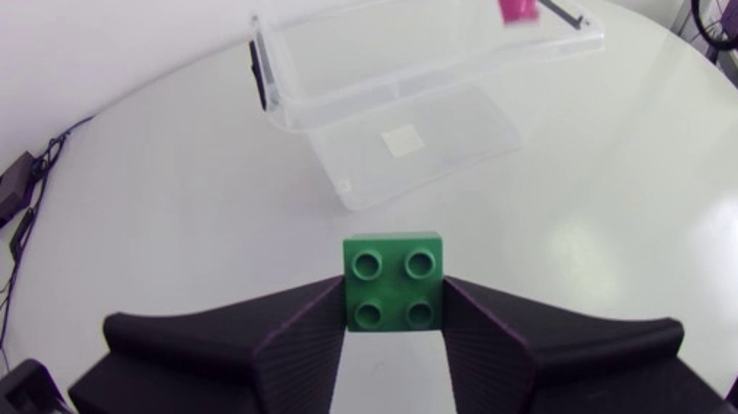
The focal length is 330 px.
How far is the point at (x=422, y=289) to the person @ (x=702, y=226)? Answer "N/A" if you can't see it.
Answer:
N/A
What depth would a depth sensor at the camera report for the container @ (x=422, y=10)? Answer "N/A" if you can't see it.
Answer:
32.1 cm
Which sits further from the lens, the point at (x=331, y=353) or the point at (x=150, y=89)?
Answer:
the point at (x=150, y=89)
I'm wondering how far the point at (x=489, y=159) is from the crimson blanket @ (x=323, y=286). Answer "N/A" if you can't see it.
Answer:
N/A
